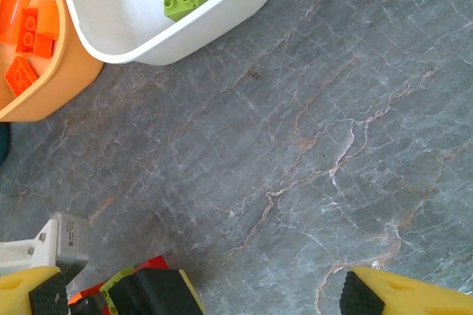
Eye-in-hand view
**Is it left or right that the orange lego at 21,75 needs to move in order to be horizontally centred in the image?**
right

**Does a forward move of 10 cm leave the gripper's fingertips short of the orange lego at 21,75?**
Yes.

